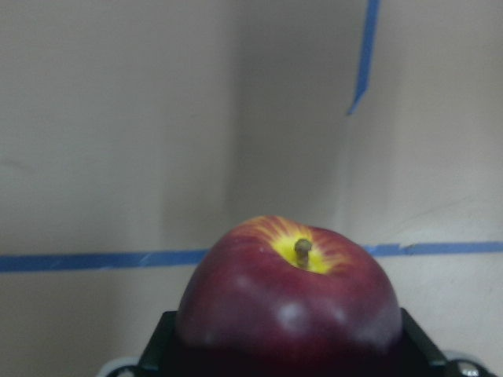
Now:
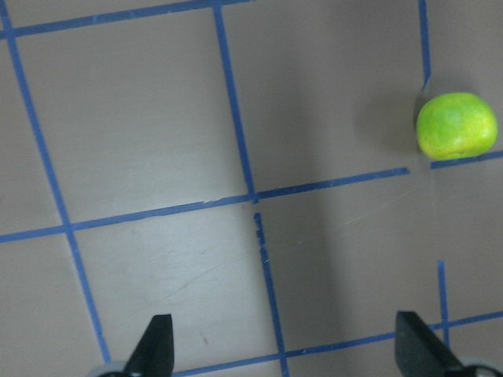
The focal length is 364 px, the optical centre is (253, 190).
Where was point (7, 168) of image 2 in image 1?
out of view
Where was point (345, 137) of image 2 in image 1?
[192, 169]
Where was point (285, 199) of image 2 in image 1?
[36, 277]
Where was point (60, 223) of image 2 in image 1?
out of view
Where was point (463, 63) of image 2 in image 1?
[411, 90]
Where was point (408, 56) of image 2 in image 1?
[331, 49]
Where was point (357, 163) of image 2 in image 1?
[208, 226]
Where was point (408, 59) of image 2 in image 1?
[330, 55]
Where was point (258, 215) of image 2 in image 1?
out of view
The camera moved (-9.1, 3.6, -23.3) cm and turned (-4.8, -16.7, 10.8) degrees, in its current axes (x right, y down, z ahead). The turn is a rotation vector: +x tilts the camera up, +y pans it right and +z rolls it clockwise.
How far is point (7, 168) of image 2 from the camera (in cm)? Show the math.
Same point in image 1: out of view, so can't triangulate
Estimated depth ≈ 44.3 cm
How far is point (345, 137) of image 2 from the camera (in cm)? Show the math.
Same point in image 1: (192, 169)
Lens distortion: small
Corrected for the turn = (192, 169) rotated by (4.8, 16.7, -10.8) degrees = (293, 140)
Disparity in x = 293 - 345 = -52 px
Pixels from centre = 293 - 253 = 40 px
Depth = (focal length * move right - pixels from centre * move ahead) / disparity = (364 * (-9.1) - 40 * (-23.3)) / (-52) = (-3312.4 - (-932)) / (-52) = -2380.4 / (-52) = 45.8 cm
